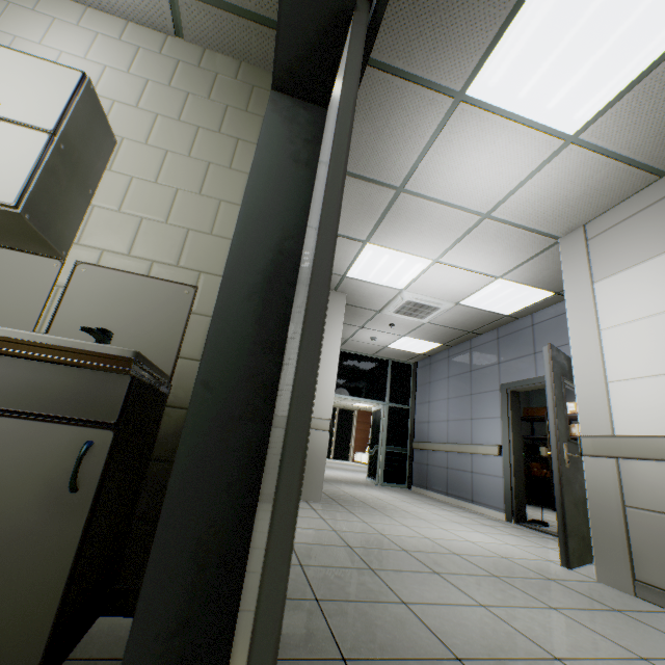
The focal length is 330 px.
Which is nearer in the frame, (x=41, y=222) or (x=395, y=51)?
(x=41, y=222)

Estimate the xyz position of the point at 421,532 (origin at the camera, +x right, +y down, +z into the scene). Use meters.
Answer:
(0.98, 2.20, 3.65)

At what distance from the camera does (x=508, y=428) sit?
5.59 metres

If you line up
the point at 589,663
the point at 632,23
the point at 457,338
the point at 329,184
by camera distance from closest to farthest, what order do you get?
the point at 329,184, the point at 589,663, the point at 632,23, the point at 457,338

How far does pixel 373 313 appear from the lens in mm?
6453

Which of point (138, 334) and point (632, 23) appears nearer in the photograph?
point (138, 334)

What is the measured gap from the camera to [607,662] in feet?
4.96

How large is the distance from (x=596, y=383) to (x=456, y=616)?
2.41 meters

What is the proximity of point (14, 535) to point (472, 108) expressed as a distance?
338 cm

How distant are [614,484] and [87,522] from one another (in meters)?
3.58

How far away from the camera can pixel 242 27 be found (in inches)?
86.5

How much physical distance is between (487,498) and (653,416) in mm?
3864

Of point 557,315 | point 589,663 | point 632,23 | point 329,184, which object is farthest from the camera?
point 557,315

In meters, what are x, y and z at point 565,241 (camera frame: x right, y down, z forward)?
(2.58, -1.01, 3.68)

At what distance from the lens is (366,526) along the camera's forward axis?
11.8ft

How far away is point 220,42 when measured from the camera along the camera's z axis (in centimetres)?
230

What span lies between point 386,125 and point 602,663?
11.5ft

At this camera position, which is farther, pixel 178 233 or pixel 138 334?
pixel 178 233

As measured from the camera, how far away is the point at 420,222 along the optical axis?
380cm

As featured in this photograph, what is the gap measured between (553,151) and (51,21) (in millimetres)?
3693

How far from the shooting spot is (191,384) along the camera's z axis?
170cm

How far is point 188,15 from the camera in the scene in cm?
217

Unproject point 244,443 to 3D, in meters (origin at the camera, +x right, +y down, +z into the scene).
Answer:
(-0.25, 0.32, 0.95)
